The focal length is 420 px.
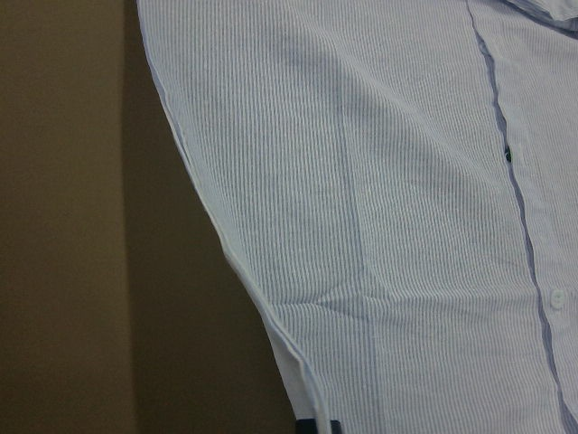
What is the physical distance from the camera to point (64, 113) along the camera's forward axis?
0.227 m

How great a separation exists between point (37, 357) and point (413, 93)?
0.278 m

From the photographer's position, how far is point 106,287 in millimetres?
208

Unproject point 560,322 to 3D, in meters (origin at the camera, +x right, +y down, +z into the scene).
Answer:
(0.184, 0.070, 0.284)

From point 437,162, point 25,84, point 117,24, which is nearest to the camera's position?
point 25,84

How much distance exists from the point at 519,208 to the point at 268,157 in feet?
0.615

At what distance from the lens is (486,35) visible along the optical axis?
1.132 ft

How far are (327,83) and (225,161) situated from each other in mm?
90

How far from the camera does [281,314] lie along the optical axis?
0.751ft

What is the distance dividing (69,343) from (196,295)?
62mm

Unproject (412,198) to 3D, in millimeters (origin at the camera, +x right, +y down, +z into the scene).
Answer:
(81, -14, 279)

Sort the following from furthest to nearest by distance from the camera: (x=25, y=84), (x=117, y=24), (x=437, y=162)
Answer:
(x=437, y=162) → (x=117, y=24) → (x=25, y=84)

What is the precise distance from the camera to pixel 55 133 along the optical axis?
22.3 centimetres

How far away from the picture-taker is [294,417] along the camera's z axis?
0.211 metres

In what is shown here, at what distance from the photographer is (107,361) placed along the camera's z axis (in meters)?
0.199

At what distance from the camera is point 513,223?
0.296 m

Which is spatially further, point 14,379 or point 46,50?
point 46,50

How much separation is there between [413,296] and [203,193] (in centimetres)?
13.9

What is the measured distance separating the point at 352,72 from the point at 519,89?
154 mm

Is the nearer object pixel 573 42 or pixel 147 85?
pixel 147 85

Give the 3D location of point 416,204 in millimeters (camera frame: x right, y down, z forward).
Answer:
(84, -10, 278)

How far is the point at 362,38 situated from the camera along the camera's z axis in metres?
0.300

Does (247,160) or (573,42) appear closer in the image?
(247,160)
